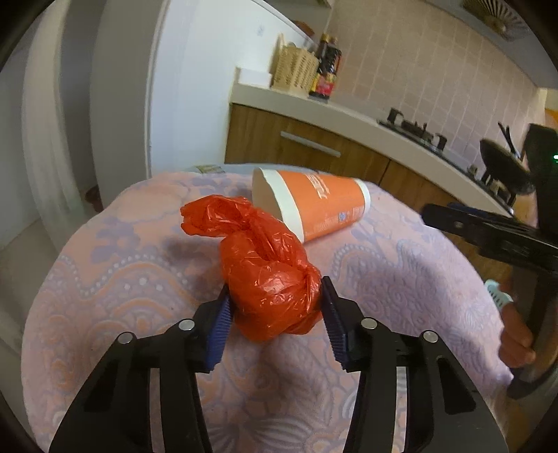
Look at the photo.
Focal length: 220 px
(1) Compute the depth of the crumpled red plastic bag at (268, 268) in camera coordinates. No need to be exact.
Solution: 11 centimeters
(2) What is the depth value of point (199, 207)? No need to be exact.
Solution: 13 centimeters
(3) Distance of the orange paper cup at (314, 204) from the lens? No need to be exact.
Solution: 19 centimeters
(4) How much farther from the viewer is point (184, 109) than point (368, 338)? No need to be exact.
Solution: 27 centimeters
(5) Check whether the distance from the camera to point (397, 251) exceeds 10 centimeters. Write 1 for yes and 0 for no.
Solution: 1
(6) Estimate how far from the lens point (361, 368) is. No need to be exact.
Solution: 6 centimeters
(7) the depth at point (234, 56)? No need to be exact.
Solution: 37 centimeters
